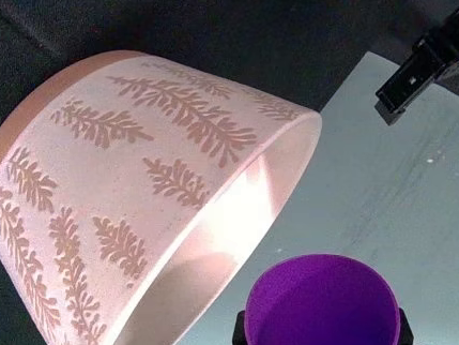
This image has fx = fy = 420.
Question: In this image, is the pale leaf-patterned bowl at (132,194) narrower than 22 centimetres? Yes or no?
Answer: Yes.

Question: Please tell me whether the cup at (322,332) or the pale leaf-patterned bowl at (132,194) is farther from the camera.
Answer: The cup.

